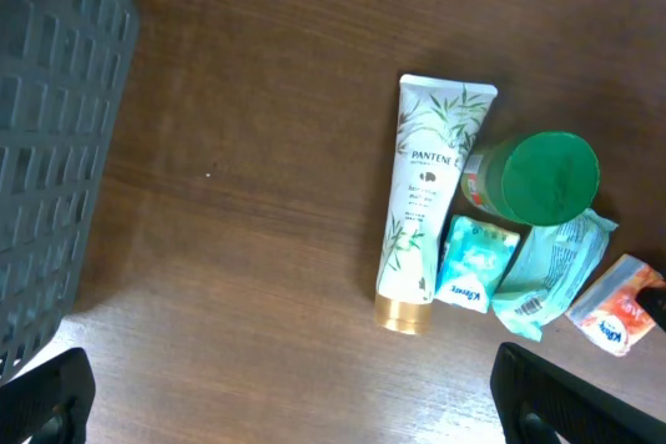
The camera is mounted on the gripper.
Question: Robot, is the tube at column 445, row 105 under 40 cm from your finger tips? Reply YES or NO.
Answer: YES.

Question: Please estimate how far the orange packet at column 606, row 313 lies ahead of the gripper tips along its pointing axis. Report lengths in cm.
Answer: 21 cm.

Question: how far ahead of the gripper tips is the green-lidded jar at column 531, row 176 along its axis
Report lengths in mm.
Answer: 191 mm.

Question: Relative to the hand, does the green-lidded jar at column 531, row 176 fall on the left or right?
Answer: Right.

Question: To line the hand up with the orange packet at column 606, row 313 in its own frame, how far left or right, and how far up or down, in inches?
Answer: Right by 11 in / down by 6 in.

